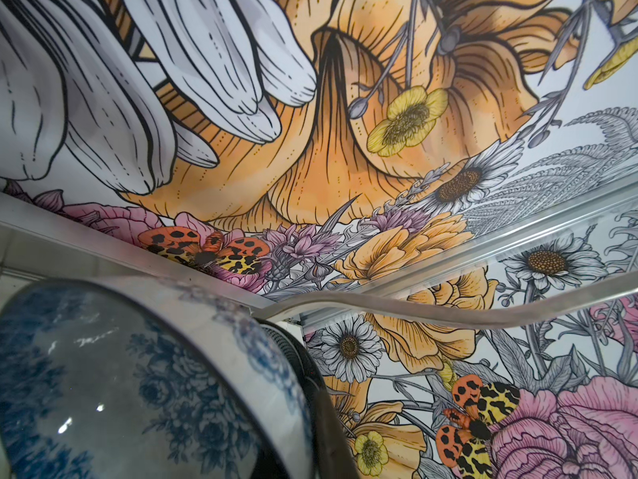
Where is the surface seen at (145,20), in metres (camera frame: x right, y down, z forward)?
(-0.081, -0.095, 0.126)

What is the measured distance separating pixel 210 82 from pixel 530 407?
55.8 cm

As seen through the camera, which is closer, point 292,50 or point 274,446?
point 274,446

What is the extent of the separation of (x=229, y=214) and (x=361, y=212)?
149 millimetres

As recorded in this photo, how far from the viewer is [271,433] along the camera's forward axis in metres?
0.060

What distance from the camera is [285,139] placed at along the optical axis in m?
0.203

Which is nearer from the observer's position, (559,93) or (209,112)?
(209,112)

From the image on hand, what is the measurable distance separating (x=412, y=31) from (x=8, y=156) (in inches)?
9.94

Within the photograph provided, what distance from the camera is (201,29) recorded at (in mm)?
135

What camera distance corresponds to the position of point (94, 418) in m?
0.100

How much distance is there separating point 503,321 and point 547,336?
382 millimetres

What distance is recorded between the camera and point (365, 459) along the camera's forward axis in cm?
45.4

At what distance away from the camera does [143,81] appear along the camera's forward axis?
14.4 centimetres

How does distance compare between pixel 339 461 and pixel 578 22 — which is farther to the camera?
pixel 578 22

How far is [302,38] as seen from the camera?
153 millimetres

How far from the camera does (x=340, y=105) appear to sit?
0.638ft

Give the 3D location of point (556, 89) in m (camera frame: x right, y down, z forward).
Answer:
(0.203, -0.120, 0.250)
